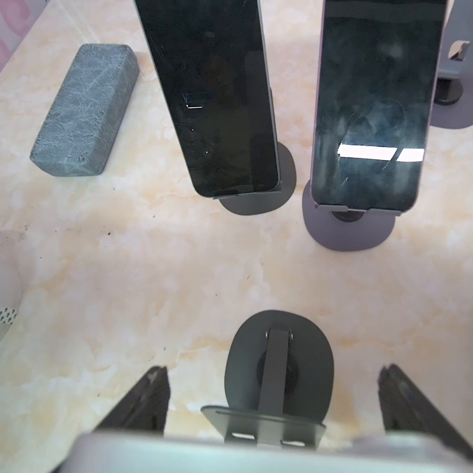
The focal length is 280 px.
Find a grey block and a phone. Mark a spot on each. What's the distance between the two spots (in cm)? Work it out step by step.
Grey block: at (72, 146), depth ≈ 29.1 cm
Phone: at (196, 6), depth ≈ 16.0 cm
Difference in the image plane ≈ 16.6 cm
Depth difference = 29.1 − 16.0 = 13.1 cm
Distance = √(difference in the image plane² + depth difference²) = √(16.6² + 13.1²) = 21.1 cm
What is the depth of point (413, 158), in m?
0.181
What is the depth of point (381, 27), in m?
0.169
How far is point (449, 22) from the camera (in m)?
0.230
